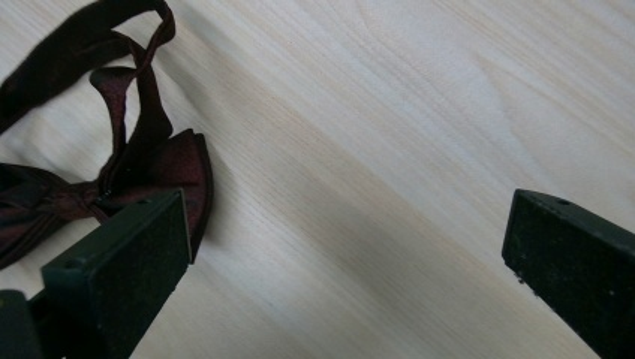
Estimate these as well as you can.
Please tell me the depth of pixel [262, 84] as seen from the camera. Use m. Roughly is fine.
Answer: 0.15 metres
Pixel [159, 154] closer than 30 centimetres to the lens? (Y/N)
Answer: Y
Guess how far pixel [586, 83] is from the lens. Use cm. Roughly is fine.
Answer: 14 centimetres
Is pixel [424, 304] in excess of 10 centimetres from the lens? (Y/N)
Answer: Y
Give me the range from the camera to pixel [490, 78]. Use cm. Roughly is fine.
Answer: 14 centimetres
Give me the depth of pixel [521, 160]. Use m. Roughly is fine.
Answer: 0.14 metres
